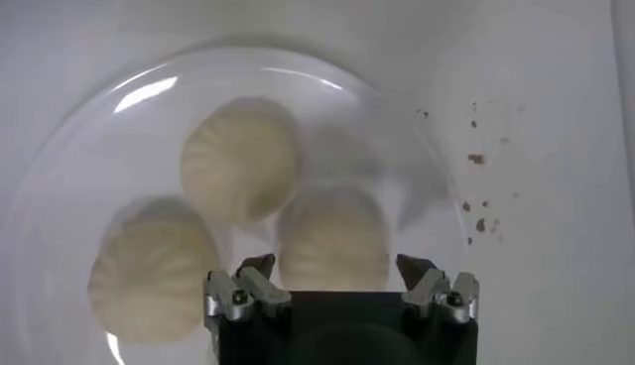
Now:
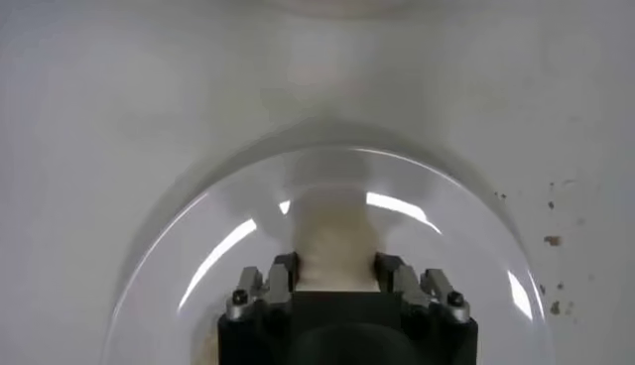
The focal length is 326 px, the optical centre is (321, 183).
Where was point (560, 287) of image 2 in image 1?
[485, 204]
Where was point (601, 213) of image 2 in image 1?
[524, 133]
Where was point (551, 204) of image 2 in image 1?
[473, 123]
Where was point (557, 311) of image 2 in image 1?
[482, 229]
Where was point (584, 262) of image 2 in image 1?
[509, 181]
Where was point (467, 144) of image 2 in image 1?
[388, 62]
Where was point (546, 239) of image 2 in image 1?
[470, 157]
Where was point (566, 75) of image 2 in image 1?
out of view
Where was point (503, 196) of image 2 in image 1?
[425, 114]
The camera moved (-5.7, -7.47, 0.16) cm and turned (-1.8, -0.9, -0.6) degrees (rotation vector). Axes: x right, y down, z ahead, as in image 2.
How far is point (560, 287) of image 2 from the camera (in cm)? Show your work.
Match in image 1: (485, 204)
Lens distortion: small
Corrected for the turn = (485, 204) rotated by (1.8, 0.9, 0.6) degrees = (491, 196)
Disparity in y = 196 - 287 = -91 px
Pixels from centre = 196 - 183 = 13 px
Depth = (focal length × move down - pixels from centre × move ahead) / disparity = (326 × (-7.47) - 13 × 0.16) / (-91) = (-2435.22 - 2.08) / (-91) = -2437.3 / (-91) = 26.8 cm
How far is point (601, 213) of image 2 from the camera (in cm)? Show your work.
Match in image 1: (524, 133)
Lens distortion: small
Corrected for the turn = (524, 133) rotated by (1.8, 0.9, 0.6) degrees = (533, 124)
Disparity in y = 124 - 213 = -89 px
Pixels from centre = 124 - 183 = -59 px
Depth = (focal length × move down - pixels from centre × move ahead) / disparity = (326 × (-7.47) - (-59) × 0.16) / (-89) = (-2435.22 - (-9.44)) / (-89) = -2425.78 / (-89) = 27.3 cm
